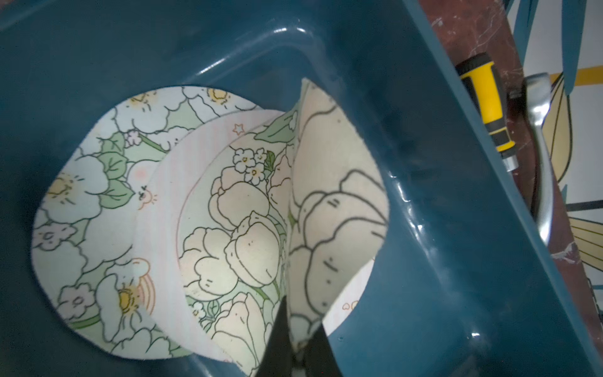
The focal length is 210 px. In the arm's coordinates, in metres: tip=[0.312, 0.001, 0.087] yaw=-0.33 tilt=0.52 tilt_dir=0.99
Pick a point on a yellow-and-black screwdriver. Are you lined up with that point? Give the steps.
Yellow-and-black screwdriver: pixel (478, 72)
Where the gripper would land: (297, 306)
Offset right in the image ≈ 0.149 m
Offset up in the image ≈ 0.137 m
Image right, in the arm's axes = (cos(yaw), sin(yaw)) = (cos(-0.33), sin(-0.33)) = (0.946, -0.324)
Image up, in the arm's axes = (-sin(yaw), cos(yaw)) = (0.324, 0.946)
Move = offset right × image right + offset up × image up = 0.149 × (0.946, -0.324) + 0.137 × (0.324, 0.946) = (0.185, 0.081) m
Target = tip + move = (0.312, 0.001) + (0.185, 0.081) = (0.497, 0.082) m
Length of the move = √(0.185² + 0.081²) = 0.202 m
Lined up (within 0.02 m)? 0.202 ≥ 0.02, so no
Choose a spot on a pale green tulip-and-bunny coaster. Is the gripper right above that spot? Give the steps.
Pale green tulip-and-bunny coaster: pixel (212, 206)
Where the gripper would land: (297, 306)
Offset right in the image ≈ -0.052 m
Offset up in the image ≈ 0.039 m
Image right, in the arm's axes = (cos(yaw), sin(yaw)) = (cos(-0.33), sin(-0.33)) = (0.946, -0.324)
Image up, in the arm's axes = (-sin(yaw), cos(yaw)) = (0.324, 0.946)
Move = offset right × image right + offset up × image up = -0.052 × (0.946, -0.324) + 0.039 × (0.324, 0.946) = (-0.037, 0.054) m
Target = tip + move = (0.312, 0.001) + (-0.037, 0.054) = (0.275, 0.055) m
Length of the move = √((-0.037)² + 0.054²) = 0.065 m
Lined up (within 0.02 m)? 0.065 ≥ 0.02, so no
